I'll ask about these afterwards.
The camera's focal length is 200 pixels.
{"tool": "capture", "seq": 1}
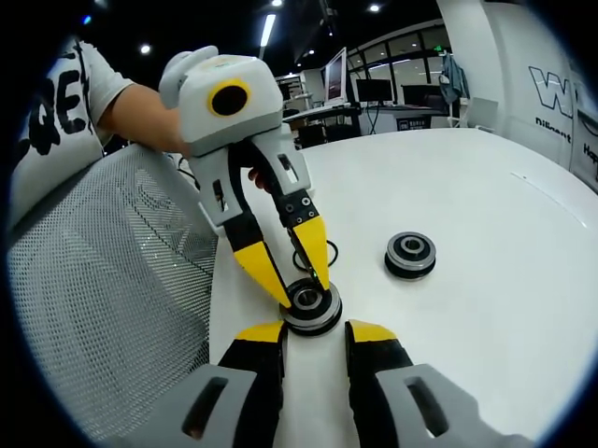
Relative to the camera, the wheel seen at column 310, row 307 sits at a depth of 11.9 centimeters.
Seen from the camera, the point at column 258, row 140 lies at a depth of 13.8 centimeters.
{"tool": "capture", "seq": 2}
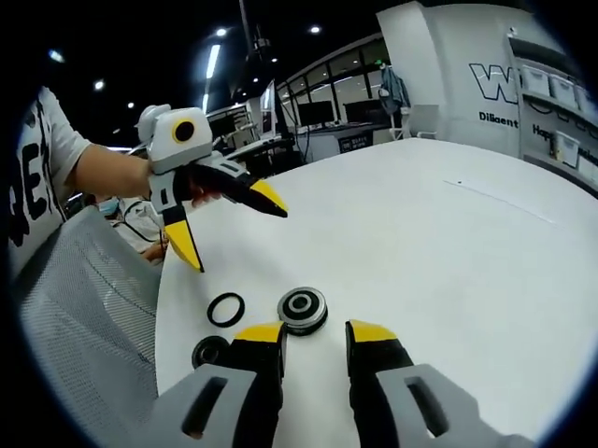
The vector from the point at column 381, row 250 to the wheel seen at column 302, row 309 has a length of 12.1 centimeters.
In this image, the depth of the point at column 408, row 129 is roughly 179.6 centimeters.
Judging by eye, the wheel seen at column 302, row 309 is 15.1 centimeters from the camera.
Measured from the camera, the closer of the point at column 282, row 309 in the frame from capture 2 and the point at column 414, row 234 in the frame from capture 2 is the point at column 282, row 309 in the frame from capture 2.
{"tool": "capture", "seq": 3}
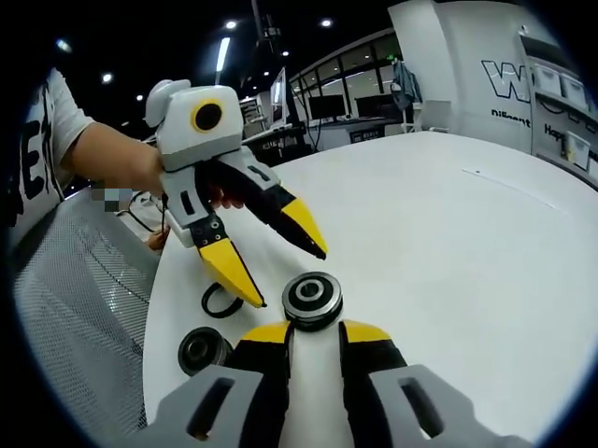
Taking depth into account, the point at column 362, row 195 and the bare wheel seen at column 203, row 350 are 27.6 centimeters apart.
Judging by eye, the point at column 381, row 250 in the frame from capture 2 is 22.0 centimeters from the camera.
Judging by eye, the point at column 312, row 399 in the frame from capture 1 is 8.3 centimeters from the camera.
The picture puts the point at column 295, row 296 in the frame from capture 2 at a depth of 16.6 centimeters.
